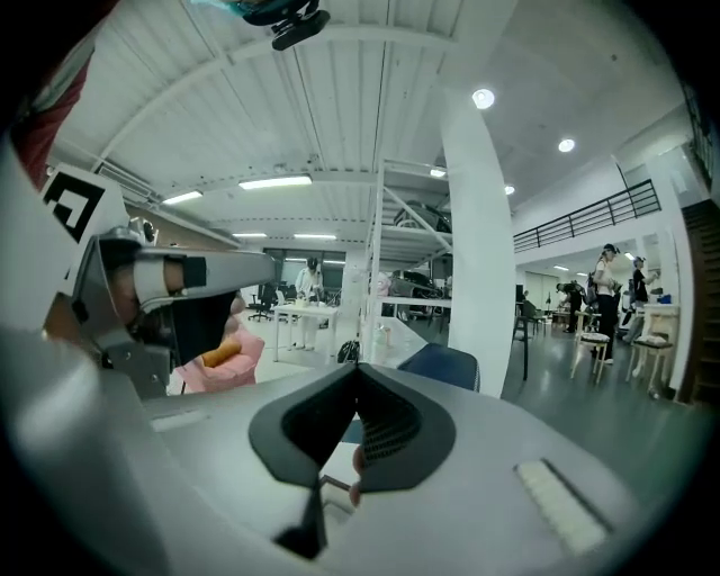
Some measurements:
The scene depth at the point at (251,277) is twelve centimetres.
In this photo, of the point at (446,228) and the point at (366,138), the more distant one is the point at (366,138).
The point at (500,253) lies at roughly sixty-seven centimetres from the camera.
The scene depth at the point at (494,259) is sixty-eight centimetres.
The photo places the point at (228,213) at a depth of three hundred ninety-three centimetres.
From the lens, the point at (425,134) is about one hundred forty-eight centimetres away.
